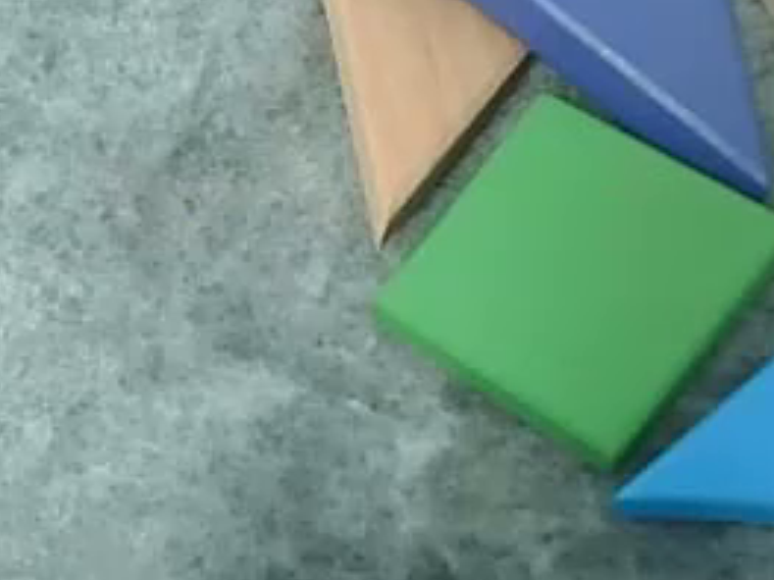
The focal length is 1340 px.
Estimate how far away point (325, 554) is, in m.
0.157
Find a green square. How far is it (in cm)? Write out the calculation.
Location: (584, 272)
Opposite edges: (460, 189), (710, 355)
Size in the image = √((710 − 460)² + (355 − 189)²) = 300 px
Actual size ≈ 3.3 cm
Depth = focal length × actual size ÷ size in the image = 1340 × 3.3 ÷ 300 = 14.7 cm
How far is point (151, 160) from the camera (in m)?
0.176
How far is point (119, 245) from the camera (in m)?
0.173
